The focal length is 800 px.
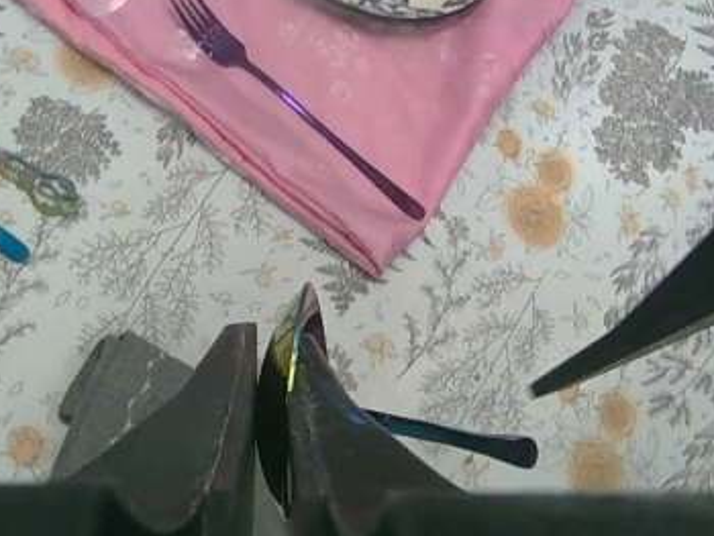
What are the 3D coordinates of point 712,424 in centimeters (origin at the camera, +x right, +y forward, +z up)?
(23.9, 56.6, -10.6)

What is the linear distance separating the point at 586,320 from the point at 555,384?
302 millimetres

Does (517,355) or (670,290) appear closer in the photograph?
(670,290)

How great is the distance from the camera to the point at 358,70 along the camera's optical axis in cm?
54.6

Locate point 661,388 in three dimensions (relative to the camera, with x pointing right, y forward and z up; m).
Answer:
(0.204, 0.560, -0.081)

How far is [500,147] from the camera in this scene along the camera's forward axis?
0.57 metres

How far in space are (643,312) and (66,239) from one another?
1.072 ft

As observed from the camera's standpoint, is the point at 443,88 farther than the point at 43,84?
Yes

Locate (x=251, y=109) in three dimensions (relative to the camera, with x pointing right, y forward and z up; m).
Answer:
(-0.067, 0.505, 0.101)

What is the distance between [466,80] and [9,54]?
11.97 inches

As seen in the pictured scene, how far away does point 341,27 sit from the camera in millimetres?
547

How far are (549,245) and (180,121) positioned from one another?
0.26 metres

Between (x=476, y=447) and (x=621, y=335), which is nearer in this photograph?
(x=621, y=335)

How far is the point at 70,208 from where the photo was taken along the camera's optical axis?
453 millimetres

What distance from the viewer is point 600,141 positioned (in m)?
0.61

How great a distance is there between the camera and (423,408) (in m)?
0.50

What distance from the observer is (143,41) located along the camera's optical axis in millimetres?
489

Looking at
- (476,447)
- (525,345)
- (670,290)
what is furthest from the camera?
(525,345)

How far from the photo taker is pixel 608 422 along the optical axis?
0.54 metres

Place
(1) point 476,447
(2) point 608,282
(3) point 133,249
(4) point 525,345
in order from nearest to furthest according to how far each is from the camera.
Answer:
1. (3) point 133,249
2. (1) point 476,447
3. (4) point 525,345
4. (2) point 608,282

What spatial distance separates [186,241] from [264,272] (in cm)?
5.0

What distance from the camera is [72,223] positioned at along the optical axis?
452 millimetres

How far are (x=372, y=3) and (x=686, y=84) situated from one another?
0.888 ft
